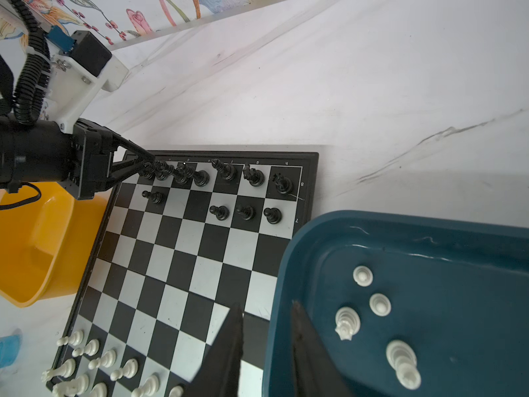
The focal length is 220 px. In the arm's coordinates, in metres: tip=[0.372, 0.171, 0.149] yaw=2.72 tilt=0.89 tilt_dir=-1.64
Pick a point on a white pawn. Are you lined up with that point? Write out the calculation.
White pawn: pixel (64, 371)
Where the gripper would land if lowered vertically: (316, 293)
Offset right in the image ≈ -0.314 m
Offset up in the image ≈ -0.089 m
Image right, in the arm's axes = (cos(yaw), sin(yaw)) = (cos(2.72), sin(2.72)) = (-0.912, 0.409)
Image up, in the arm's axes = (-sin(yaw), cos(yaw)) = (-0.409, -0.912)
Move = offset right * image right + offset up * image up = -0.314 * (-0.912, 0.409) + (-0.089) * (-0.409, -0.912) = (0.323, -0.047) m
New position = tip + move = (0.372, 0.171) + (0.323, -0.047) = (0.695, 0.124) m
Length of the move = sqrt(0.323^2 + (-0.047)^2) = 0.326 m
Lined up (within 0.02 m)? 0.326 >= 0.02, so no
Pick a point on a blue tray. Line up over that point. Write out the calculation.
Blue tray: pixel (487, 288)
Where the gripper would land if lowered vertically: (316, 293)
Offset right in the image ≈ 0.127 m
Offset up in the image ≈ 0.005 m
Image right, in the arm's axes = (cos(yaw), sin(yaw)) = (cos(2.72), sin(2.72)) = (-0.912, 0.409)
Image up, in the arm's axes = (-sin(yaw), cos(yaw)) = (-0.409, -0.912)
Move = offset right * image right + offset up * image up = 0.127 * (-0.912, 0.409) + 0.005 * (-0.409, -0.912) = (-0.118, 0.047) m
New position = tip + move = (0.372, 0.171) + (-0.118, 0.047) = (0.254, 0.218) m
Length of the move = sqrt((-0.118)^2 + 0.047^2) = 0.127 m
Lined up before moving (within 0.02 m)? 0.127 >= 0.02, so no
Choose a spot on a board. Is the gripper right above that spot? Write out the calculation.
Board: pixel (176, 263)
Where the gripper would land if lowered vertically: (316, 293)
Offset right in the image ≈ -0.160 m
Offset up in the image ≈ 0.027 m
Image right, in the arm's axes = (cos(yaw), sin(yaw)) = (cos(2.72), sin(2.72)) = (-0.912, 0.409)
Image up, in the arm's axes = (-sin(yaw), cos(yaw)) = (-0.409, -0.912)
Move = offset right * image right + offset up * image up = -0.160 * (-0.912, 0.409) + 0.027 * (-0.409, -0.912) = (0.135, -0.090) m
New position = tip + move = (0.372, 0.171) + (0.135, -0.090) = (0.507, 0.081) m
Length of the move = sqrt(0.135^2 + (-0.090)^2) = 0.162 m
Lined up (within 0.02 m)? 0.162 >= 0.02, so no
